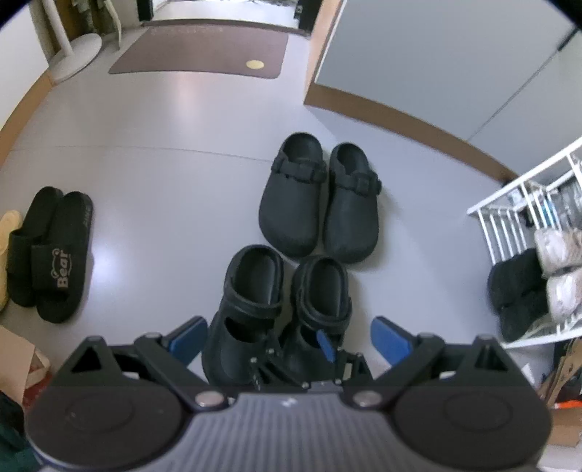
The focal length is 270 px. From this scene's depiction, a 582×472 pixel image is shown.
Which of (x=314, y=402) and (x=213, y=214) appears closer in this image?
(x=314, y=402)

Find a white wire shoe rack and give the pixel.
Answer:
(527, 232)

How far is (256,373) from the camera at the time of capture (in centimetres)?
26.6

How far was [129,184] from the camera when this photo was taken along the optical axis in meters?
0.482

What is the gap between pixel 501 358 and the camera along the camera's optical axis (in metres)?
0.069

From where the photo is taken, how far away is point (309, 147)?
0.553m

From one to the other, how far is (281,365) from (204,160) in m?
0.448

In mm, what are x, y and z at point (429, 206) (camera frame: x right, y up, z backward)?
(368, 128, -623)

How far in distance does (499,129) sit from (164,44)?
1105 mm

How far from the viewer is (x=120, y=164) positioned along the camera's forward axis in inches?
19.32

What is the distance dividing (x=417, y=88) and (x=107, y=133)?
30.27 inches

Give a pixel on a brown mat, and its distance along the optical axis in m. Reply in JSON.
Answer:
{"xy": [200, 58], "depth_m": 0.638}

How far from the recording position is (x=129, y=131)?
1.703ft

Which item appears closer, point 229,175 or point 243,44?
point 229,175

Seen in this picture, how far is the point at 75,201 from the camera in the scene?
415 mm

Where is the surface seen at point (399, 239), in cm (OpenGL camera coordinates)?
(25.2, 3.5, -57.0)

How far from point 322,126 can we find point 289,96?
136mm

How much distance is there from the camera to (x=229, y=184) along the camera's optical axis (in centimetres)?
52.6

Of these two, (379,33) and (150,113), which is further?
(150,113)
